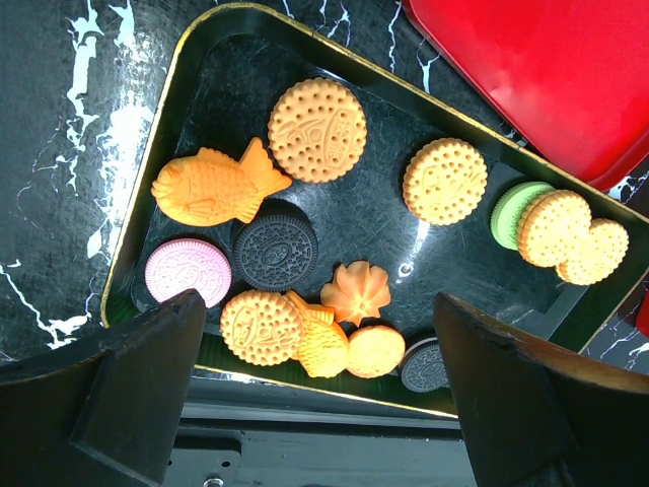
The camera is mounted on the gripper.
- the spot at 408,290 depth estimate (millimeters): 256
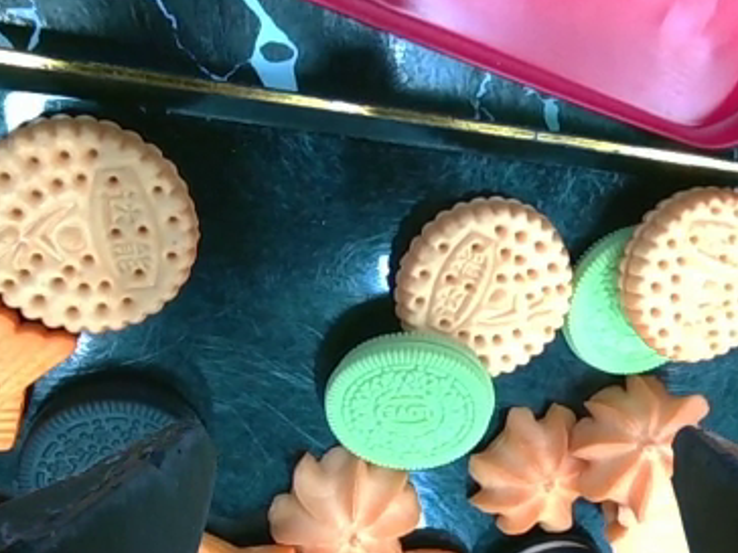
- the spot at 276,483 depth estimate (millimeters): 222
